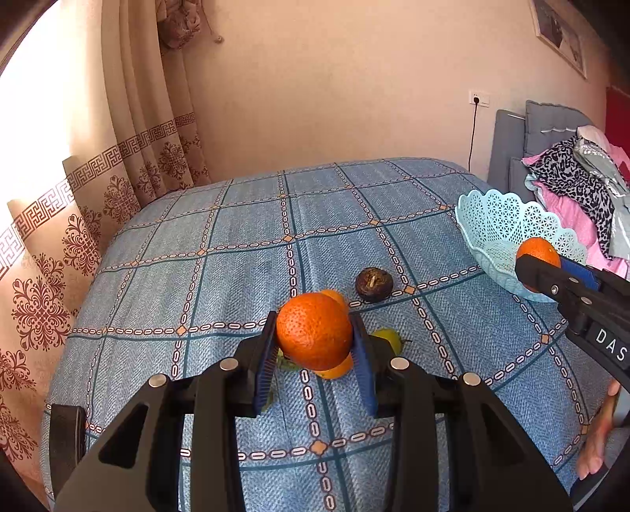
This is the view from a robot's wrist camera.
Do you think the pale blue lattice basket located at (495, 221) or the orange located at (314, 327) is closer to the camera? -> the orange
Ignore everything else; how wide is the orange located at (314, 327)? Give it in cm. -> 3.2 centimeters
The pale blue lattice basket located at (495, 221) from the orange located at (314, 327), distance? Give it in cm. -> 34.9 centimeters
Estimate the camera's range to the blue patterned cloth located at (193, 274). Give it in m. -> 0.292 meters
